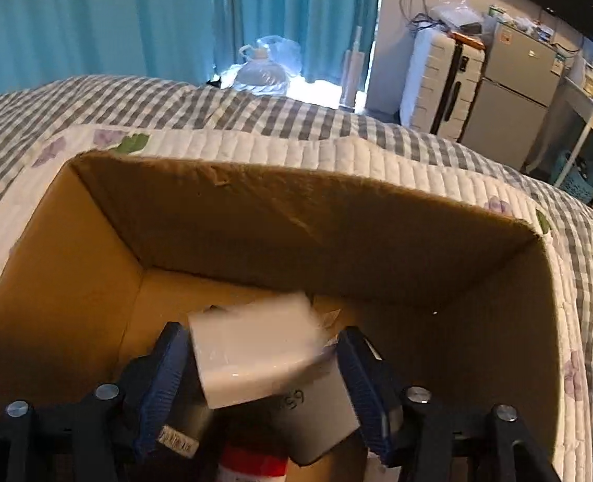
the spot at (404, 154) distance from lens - 28.5cm
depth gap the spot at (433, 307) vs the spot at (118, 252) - 2.9cm
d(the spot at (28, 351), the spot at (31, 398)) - 2.4cm
